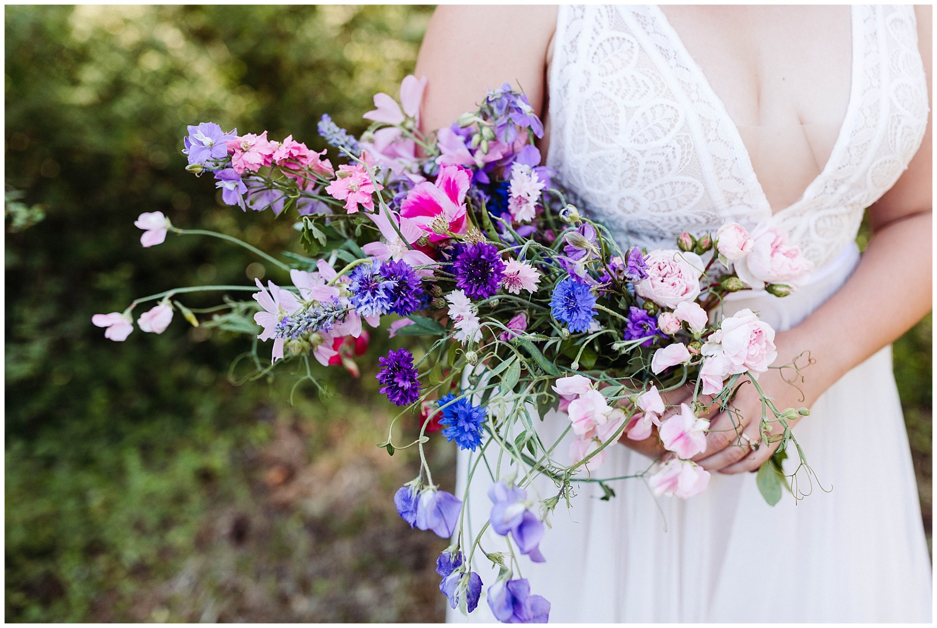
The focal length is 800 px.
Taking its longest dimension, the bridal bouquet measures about 50.5 centimeters.
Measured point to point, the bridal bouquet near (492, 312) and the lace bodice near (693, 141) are 24.7 centimeters apart.
